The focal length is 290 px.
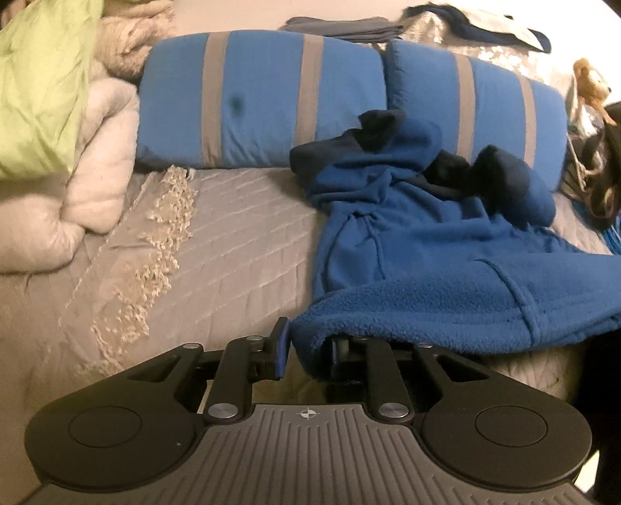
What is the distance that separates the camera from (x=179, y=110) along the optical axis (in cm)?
51.4

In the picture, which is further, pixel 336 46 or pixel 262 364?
pixel 336 46

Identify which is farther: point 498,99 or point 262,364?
point 498,99

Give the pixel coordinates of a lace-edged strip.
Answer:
[155,241]

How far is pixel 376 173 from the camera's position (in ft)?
1.525

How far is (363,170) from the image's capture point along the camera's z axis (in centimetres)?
47.0

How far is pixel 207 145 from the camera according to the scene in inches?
22.22

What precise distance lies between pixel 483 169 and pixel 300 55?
45.1 cm

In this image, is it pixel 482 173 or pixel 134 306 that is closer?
pixel 134 306

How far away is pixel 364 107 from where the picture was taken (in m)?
0.574

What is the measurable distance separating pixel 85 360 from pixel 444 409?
1.141 feet

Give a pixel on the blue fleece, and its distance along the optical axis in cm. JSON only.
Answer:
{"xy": [419, 248], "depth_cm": 36.6}

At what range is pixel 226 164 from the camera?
61.2 cm

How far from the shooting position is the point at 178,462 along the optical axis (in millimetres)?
43

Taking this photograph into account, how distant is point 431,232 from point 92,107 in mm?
598

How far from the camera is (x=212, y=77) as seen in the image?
0.503 m

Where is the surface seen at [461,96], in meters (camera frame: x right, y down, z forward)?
(0.374, -0.395, 0.554)

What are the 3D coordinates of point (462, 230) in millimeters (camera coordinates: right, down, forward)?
(234, -40, 392)

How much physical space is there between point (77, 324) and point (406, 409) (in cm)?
39.0
